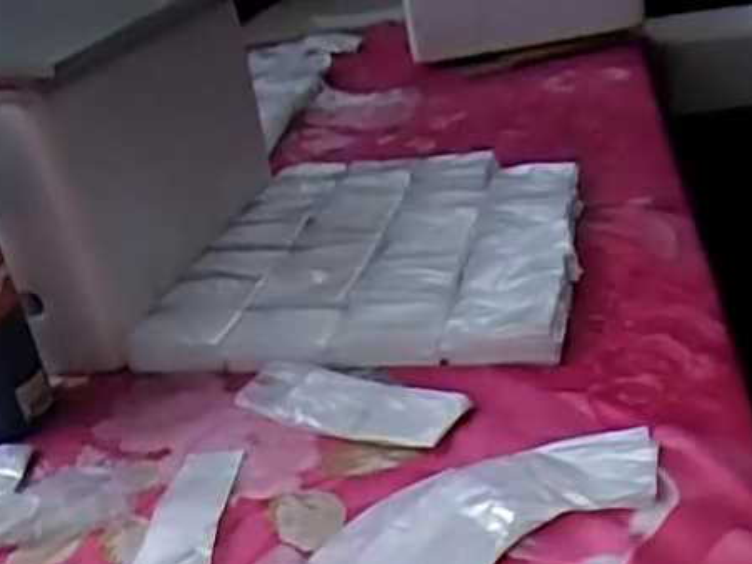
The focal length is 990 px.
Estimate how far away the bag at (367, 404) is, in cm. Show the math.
Opposite edges: (242, 388), (452, 427)
Physical span ≈ 15.0 cm
Span in the image = sqrt((452 - 242)^2 + (427 - 388)^2) = 214 px
Distance from the camera = focal length * physical span / span in the image = 990 * 15.0 / 214 = 69.4 cm
